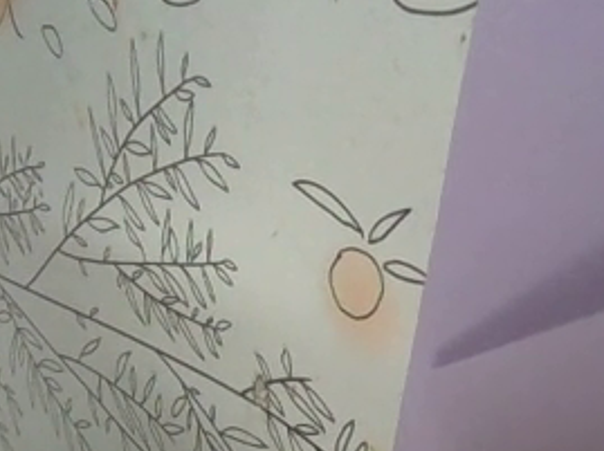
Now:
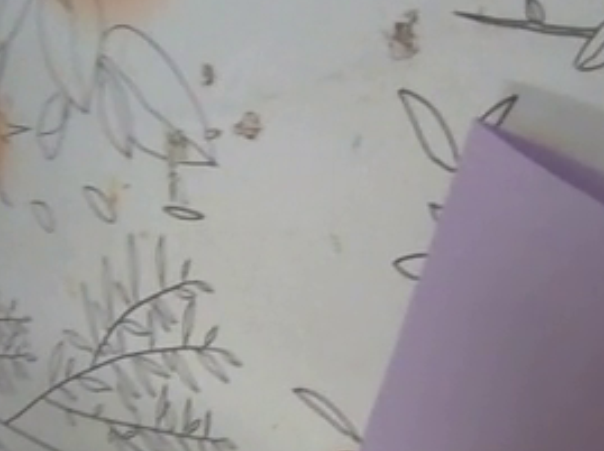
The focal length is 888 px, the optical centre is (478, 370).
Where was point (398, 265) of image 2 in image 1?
[399, 0]
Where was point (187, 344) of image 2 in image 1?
[188, 155]
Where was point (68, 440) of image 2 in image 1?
[81, 294]
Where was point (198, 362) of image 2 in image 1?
[199, 173]
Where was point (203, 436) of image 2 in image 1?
[205, 261]
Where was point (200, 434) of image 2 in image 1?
[203, 259]
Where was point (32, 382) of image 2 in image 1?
[48, 235]
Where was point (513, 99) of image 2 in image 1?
out of view
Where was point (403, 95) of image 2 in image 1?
out of view
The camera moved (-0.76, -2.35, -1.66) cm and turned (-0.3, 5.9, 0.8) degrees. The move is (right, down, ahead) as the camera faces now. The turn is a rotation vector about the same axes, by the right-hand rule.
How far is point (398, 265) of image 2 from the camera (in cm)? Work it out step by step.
Match in image 1: (399, 0)
Lens distortion: small
Without the rotation = (399, 0) rotated by (0.3, -5.9, -0.8) degrees = (300, -9)
Parallax in y = -9 - 265 = -274 px
Pixels from centre = -9 - 370 = -379 px
Depth = (focal length * move down - pixels from centre * move ahead) / parallax = (888 * (-2.35) - (-379) * (-1.66)) / (-274) = (-2086.8 - 629.14) / (-274) = -2715.94 / (-274) = 9.9 cm
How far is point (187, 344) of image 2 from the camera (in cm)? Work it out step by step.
Match in image 1: (188, 155)
Lens distortion: small
Without the rotation = (188, 155) rotated by (0.3, -5.9, -0.8) degrees = (79, 146)
Parallax in y = 146 - 344 = -198 px
Pixels from centre = 146 - 370 = -224 px
Depth = (focal length * move down - pixels from centre * move ahead) / parallax = (888 * (-2.35) - (-224) * (-1.66)) / (-198) = (-2086.8 - 371.84) / (-198) = -2458.64 / (-198) = 12.4 cm
